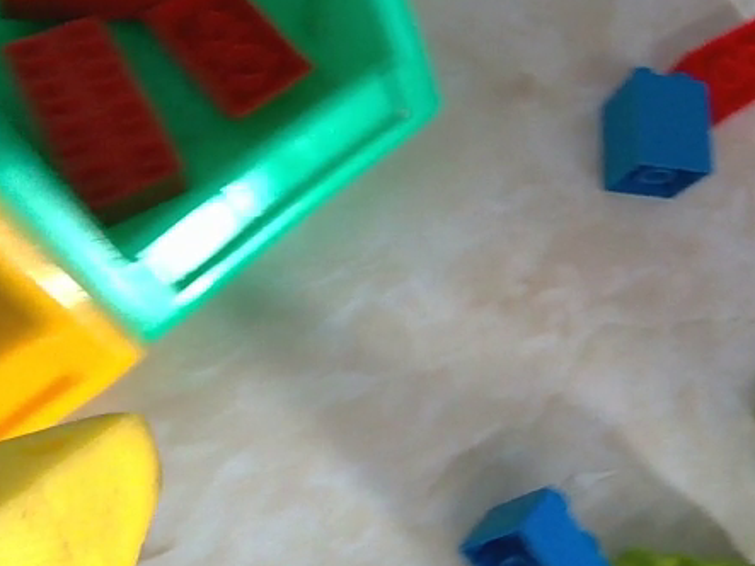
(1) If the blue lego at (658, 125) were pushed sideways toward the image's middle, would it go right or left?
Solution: left
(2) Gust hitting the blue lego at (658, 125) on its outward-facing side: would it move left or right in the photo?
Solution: left
